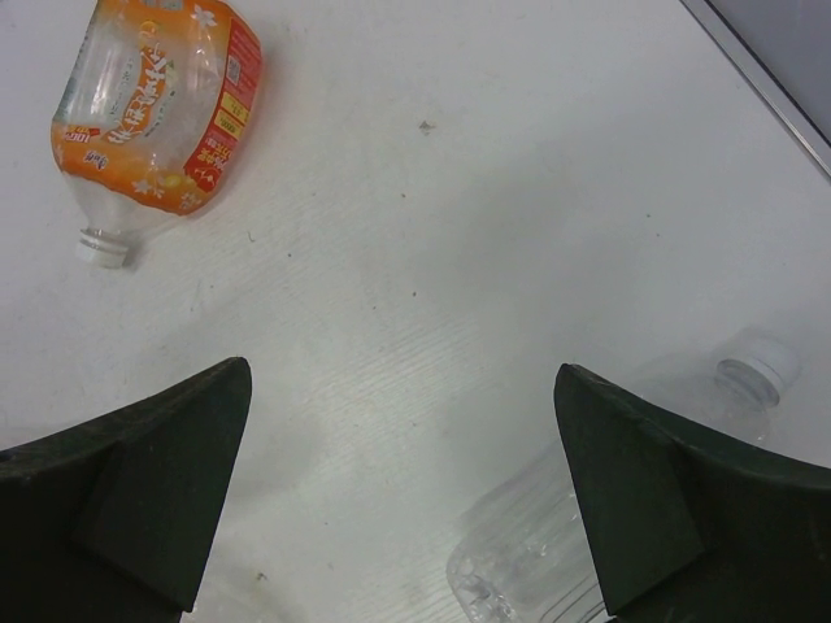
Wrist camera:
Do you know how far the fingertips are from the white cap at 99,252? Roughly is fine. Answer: Measured at the fingertips, my distance to the white cap at 99,252 is 30 cm.
